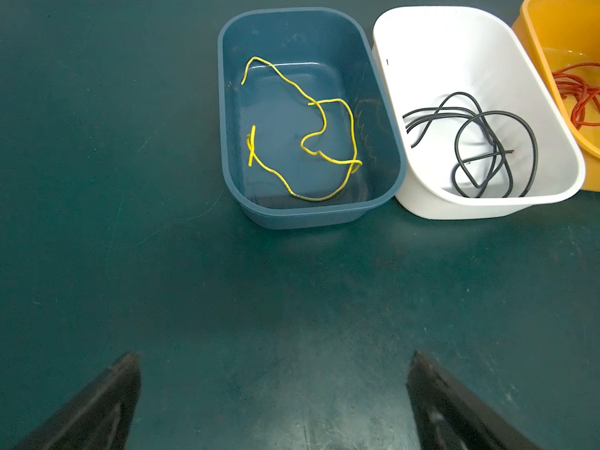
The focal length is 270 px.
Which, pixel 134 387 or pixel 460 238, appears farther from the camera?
pixel 460 238

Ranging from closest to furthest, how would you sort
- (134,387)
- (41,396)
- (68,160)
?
(134,387) → (41,396) → (68,160)

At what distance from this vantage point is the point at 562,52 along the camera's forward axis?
417 mm

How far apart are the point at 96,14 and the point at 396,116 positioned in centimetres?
45.6

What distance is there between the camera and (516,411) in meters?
0.255

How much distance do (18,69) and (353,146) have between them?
453 mm

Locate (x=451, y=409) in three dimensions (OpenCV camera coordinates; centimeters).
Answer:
(4.1, 4.7, 8.0)

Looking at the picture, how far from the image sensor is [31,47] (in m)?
0.335

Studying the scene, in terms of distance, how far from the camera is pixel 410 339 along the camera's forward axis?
0.867ft

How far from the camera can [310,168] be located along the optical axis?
1.021ft

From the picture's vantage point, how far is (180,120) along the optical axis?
1.048 ft

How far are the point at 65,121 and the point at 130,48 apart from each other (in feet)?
0.440

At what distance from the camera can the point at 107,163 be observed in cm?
28.9

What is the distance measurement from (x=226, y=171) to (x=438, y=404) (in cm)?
19.7

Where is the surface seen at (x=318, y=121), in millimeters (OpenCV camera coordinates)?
(21, -120, 336)

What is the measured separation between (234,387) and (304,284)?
10.4 centimetres

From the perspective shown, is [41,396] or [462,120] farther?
[462,120]

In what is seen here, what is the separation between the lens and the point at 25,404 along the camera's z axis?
0.206m

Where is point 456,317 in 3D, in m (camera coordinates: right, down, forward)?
(0.146, 0.081, 0.277)

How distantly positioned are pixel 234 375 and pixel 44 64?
446 mm

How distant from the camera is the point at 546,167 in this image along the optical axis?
0.977 ft

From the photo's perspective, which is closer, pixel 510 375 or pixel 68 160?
pixel 510 375

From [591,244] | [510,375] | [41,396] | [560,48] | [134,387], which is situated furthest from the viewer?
[560,48]
